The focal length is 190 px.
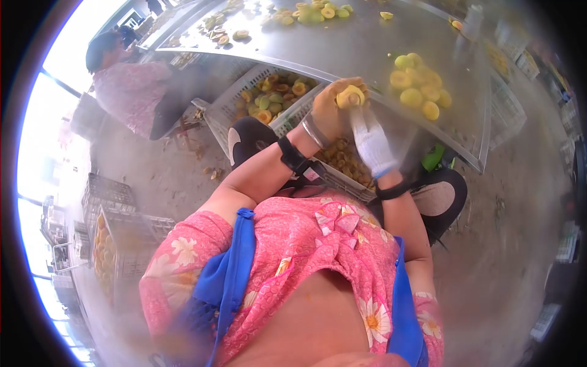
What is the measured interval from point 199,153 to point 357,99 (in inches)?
38.97

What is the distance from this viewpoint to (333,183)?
821 mm

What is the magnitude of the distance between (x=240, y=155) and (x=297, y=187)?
0.19 metres

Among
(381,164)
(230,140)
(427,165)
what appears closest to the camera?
(381,164)

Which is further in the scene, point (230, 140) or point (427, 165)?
point (427, 165)

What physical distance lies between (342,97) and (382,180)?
0.18m

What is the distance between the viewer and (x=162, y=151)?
1.09 m

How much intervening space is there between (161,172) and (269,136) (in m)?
1.04

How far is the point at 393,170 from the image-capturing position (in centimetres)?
32.4

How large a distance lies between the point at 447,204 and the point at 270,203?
361 millimetres

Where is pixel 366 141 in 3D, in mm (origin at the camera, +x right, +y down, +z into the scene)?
(116, -74, 319)

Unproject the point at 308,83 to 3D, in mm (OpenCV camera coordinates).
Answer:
(28, -456, 773)

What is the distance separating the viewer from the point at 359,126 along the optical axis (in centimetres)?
32.8

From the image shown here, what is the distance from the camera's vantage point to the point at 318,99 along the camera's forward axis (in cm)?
32.4

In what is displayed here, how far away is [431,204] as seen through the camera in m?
0.33

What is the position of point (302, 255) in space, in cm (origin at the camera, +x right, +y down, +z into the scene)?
(0.0, 8.1, 19.7)

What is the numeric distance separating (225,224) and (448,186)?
42.5cm

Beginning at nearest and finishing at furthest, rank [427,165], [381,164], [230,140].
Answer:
[381,164] → [230,140] → [427,165]

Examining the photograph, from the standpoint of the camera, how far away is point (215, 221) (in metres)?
0.21

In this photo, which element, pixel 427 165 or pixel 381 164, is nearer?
pixel 381 164

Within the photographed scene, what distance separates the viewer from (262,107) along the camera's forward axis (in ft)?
2.29

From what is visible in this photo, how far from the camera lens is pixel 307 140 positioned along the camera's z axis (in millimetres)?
346
